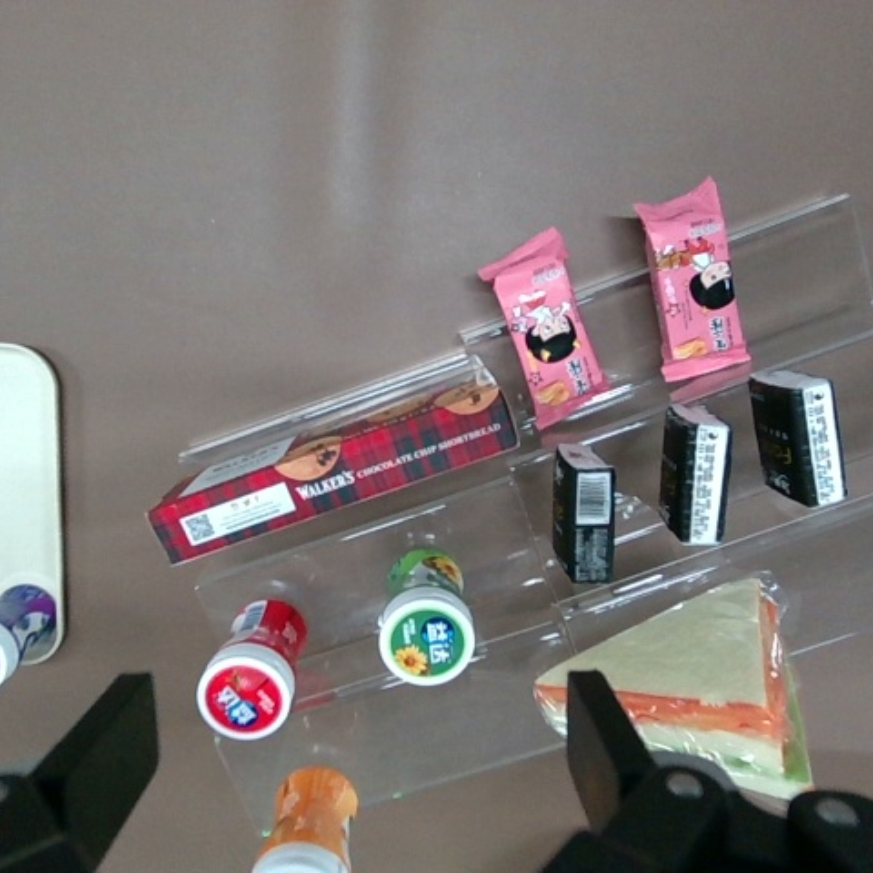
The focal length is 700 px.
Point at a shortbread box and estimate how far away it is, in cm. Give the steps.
Pixel: (335, 471)
Endpoints: (154, 528), (509, 407)
Size in the image = √((509 - 154)² + (528 - 407)²) = 375 px
Real size ≈ 23.8 cm
Distance from the camera = focal length × real size / size in the image = 700 × 23.8 / 375 = 44.4 cm
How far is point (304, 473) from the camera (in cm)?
44.0
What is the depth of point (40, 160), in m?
0.51
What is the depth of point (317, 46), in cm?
49.3
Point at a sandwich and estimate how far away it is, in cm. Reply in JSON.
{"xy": [699, 686], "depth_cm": 34.9}
